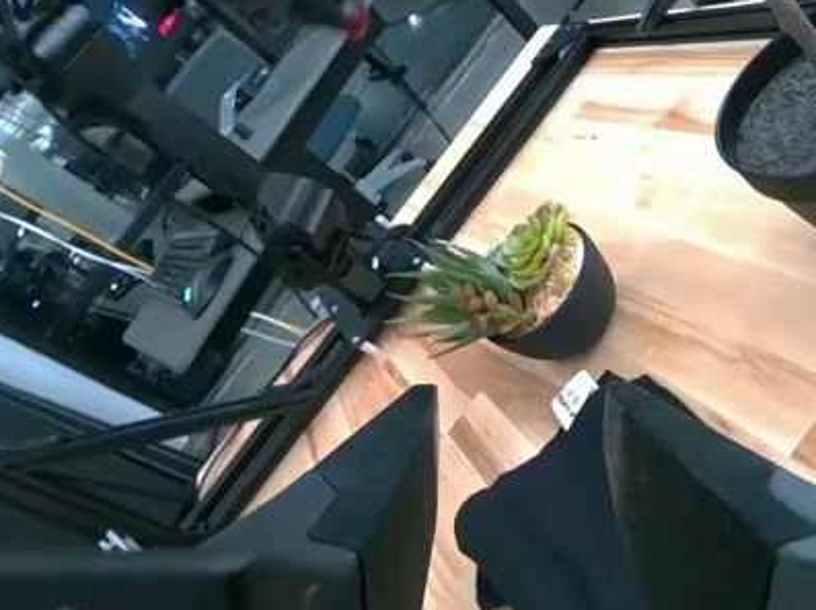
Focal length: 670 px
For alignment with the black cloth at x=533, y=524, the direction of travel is right.
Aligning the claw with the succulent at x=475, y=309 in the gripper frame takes 0.5cm left and 10.9cm down.
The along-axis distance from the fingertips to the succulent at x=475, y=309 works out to 31.9cm.
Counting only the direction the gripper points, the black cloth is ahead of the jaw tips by 22.7cm.
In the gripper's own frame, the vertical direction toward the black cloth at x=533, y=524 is down.
